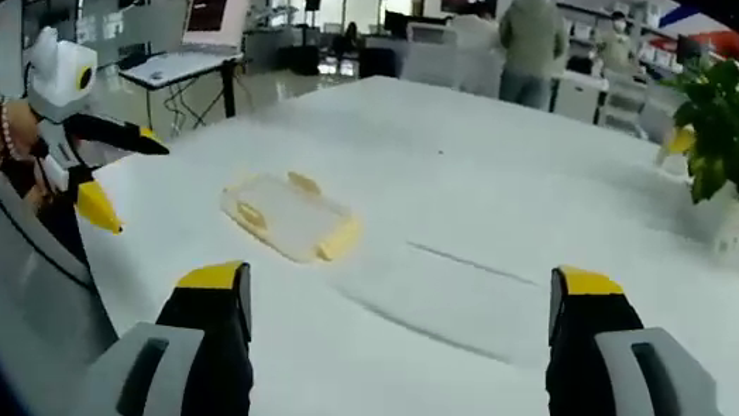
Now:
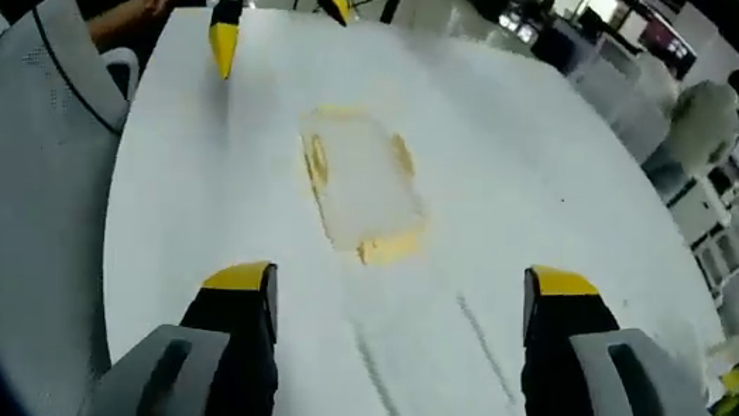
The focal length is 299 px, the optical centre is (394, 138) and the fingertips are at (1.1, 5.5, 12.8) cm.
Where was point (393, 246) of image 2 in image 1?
[340, 241]
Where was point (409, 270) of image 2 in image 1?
[363, 247]
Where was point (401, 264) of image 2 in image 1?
[357, 249]
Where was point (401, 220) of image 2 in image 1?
[330, 224]
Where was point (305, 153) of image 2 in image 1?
[235, 219]
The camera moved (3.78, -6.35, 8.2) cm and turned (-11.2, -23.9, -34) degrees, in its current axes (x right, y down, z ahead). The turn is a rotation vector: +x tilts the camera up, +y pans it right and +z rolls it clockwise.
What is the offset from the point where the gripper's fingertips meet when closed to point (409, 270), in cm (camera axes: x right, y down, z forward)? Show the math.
Same point in image 1: (363, 247)
Lens distortion: too large to triangulate
Estimated depth ~ 26.0 cm
Right of the camera ~ 1.4 cm
Down from the camera ~ 12.3 cm
From the fingertips = (right, down, depth) - fingertips = (1.4, 12.3, 26.0) - (1.1, 5.5, 12.8) = (0.3, 6.8, 13.2) cm
Between the fingers? no
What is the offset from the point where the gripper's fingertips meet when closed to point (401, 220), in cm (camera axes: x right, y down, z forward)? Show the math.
Same point in image 1: (330, 224)
Lens distortion: small
With the camera's turn undone = (330, 224) rotated by (11.2, 23.9, 34) degrees = (431, 152)
Parallax in y = 152 - 220 = -68 px
Pixels from centre = 152 - 138 = 14 px
Depth = (focal length * move down - pixels from centre * move ahead) / parallax = (299 * (-6.35) - 14 * 8.2) / (-68) = (-1898.65 - 114.8) / (-68) = -2013.45 / (-68) = 29.6 cm
Right of the camera ~ 0.7 cm
Down from the camera ~ 8.4 cm
From the fingertips = (right, down, depth) - fingertips = (0.7, 8.4, 29.6) - (1.1, 5.5, 12.8) = (-0.4, 2.9, 16.8) cm
Between the fingers? no
